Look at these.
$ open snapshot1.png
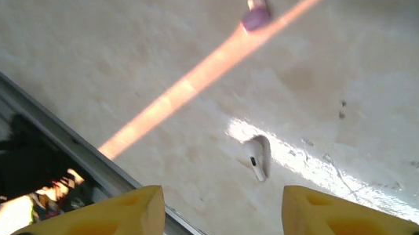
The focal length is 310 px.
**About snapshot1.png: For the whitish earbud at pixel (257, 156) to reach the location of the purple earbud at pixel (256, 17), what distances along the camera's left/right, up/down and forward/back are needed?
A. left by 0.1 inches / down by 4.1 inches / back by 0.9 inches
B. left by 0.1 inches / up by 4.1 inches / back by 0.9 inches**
B

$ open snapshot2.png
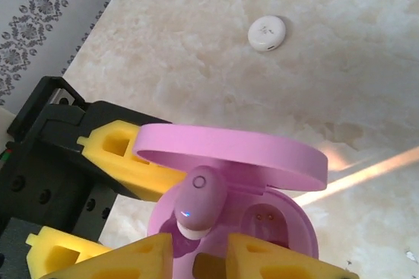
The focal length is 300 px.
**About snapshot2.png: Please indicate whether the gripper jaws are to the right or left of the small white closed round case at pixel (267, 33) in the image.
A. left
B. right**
A

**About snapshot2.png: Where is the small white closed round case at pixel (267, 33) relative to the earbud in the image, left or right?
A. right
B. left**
A

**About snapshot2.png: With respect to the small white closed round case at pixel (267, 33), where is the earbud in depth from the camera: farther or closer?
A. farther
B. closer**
B

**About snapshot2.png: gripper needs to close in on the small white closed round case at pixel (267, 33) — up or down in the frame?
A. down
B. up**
B

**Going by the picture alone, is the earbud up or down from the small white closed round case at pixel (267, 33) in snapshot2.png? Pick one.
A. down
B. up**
A

